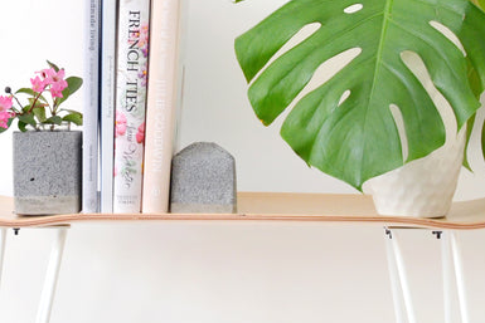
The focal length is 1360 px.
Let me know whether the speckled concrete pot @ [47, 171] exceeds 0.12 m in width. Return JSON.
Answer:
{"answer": false}
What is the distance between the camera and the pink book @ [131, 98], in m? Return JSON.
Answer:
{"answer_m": 1.42}
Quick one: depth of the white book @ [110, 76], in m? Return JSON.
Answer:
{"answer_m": 1.43}
